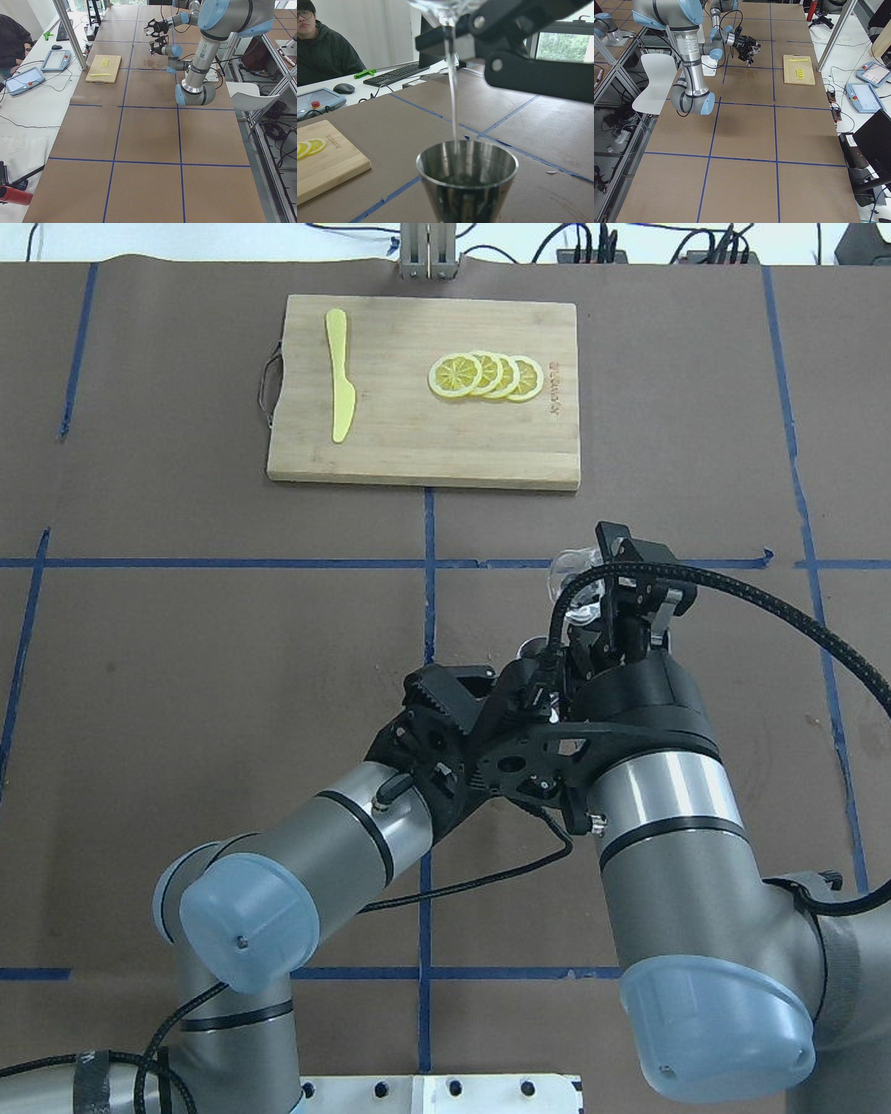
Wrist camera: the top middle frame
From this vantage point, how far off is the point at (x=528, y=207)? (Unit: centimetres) 32.4 cm
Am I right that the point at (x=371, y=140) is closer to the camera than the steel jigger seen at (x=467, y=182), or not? no
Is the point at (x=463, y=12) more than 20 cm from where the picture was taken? no
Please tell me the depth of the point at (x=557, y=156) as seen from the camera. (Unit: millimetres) 433 mm
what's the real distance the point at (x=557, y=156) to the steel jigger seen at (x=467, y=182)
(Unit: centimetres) 34.9 cm
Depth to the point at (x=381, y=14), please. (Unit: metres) 2.372 m
